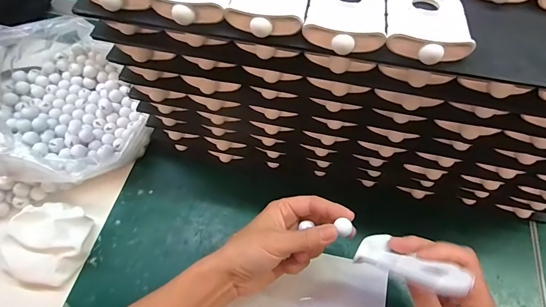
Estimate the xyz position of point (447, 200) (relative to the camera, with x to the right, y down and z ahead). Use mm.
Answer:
(206, 56, 407)

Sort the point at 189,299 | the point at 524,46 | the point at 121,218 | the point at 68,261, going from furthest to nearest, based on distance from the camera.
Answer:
1. the point at 121,218
2. the point at 68,261
3. the point at 189,299
4. the point at 524,46

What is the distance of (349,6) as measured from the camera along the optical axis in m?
0.27

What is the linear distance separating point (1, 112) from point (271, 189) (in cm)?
34.8

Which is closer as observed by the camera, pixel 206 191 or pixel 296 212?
pixel 296 212

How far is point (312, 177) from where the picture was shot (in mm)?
430

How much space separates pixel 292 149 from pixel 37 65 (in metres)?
0.38

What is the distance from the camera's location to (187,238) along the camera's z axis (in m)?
0.41

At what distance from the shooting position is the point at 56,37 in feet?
1.55

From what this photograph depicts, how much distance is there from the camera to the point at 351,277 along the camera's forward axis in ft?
1.25

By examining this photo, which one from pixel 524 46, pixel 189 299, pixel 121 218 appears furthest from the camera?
pixel 121 218

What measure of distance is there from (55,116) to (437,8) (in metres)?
0.46

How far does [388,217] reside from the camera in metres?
0.43

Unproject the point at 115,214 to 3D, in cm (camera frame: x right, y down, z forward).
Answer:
(-18.5, 7.2, 42.2)

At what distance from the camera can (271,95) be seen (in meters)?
0.33

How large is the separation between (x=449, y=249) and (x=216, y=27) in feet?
0.84

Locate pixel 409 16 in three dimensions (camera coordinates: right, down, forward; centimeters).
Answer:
(10.4, -10.4, 26.4)

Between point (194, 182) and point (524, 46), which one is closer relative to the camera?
point (524, 46)

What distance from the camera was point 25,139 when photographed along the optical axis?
16.16 inches

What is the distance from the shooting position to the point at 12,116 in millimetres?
455

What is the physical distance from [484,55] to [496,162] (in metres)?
0.13

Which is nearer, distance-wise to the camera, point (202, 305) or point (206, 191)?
point (202, 305)

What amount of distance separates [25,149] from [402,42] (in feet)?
1.31
